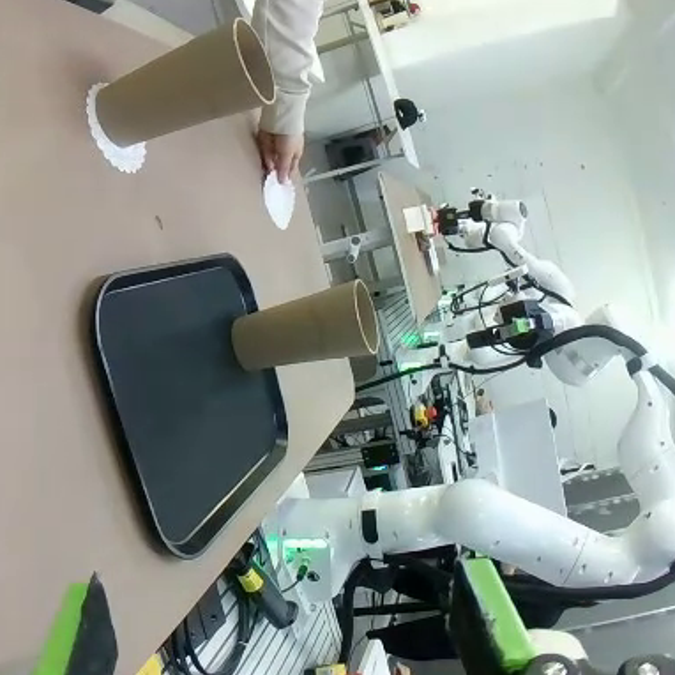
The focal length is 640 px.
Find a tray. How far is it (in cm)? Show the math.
Pixel: (200, 419)
Edge pixels: (156, 266), (228, 520)
Span in pixels = sqrt((228 - 156)**2 + (520 - 266)**2) = 264 px
Physical span ~ 26.2 cm
Depth = focal length * physical span / span in pixels = 640 * 26.2 / 264 = 63.5 cm
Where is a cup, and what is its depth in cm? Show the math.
Pixel: (333, 322)
Edge pixels: (300, 299), (309, 361)
Span in pixels = sqrt((309 - 300)**2 + (361 - 299)**2) = 63 px
Physical span ~ 7.0 cm
Depth = focal length * physical span / span in pixels = 640 * 7.0 / 63 = 71.1 cm
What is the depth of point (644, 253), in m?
4.54
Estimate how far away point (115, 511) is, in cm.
48.8
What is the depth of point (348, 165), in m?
4.73
